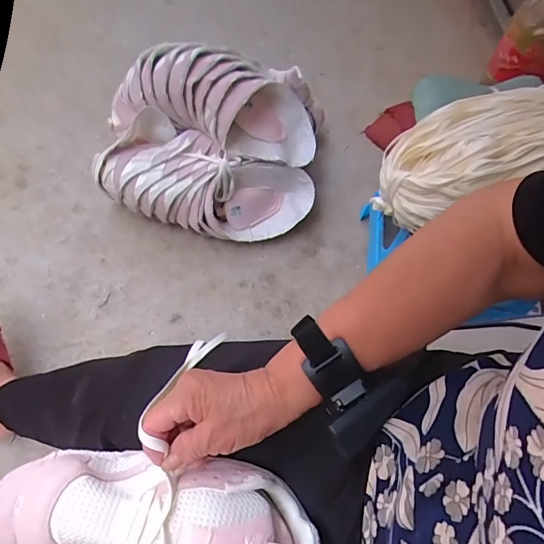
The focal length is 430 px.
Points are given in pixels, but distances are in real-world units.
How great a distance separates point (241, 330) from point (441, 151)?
43.6 cm

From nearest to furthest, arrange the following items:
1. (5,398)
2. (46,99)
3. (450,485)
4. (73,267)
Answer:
(450,485) → (5,398) → (73,267) → (46,99)

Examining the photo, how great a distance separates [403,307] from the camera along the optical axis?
0.976 ft

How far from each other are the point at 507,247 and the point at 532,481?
138mm

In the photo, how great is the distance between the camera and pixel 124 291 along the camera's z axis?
0.815 meters

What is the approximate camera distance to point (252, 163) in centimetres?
83.3

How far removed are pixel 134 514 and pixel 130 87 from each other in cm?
77.6

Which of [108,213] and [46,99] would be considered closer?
[108,213]

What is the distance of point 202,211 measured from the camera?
0.824 m

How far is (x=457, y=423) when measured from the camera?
290mm

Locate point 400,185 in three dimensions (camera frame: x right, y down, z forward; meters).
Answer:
(0.176, -0.118, 0.585)

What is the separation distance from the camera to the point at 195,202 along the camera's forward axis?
2.658 ft

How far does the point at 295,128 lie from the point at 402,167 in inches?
14.17

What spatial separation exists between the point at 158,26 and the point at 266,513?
1266mm

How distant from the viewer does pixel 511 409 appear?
8.80 inches

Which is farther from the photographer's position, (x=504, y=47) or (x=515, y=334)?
(x=504, y=47)

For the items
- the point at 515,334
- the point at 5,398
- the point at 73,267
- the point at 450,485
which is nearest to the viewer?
the point at 450,485

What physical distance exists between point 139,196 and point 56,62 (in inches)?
28.22

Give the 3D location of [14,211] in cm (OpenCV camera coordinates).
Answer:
(-55.6, -13.0, 92.0)

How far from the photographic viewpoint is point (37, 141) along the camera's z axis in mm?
1046

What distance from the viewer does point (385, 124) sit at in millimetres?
788

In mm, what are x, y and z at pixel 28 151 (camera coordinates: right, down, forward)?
(-581, -286, 1015)

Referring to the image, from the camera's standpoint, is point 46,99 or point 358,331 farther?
point 46,99
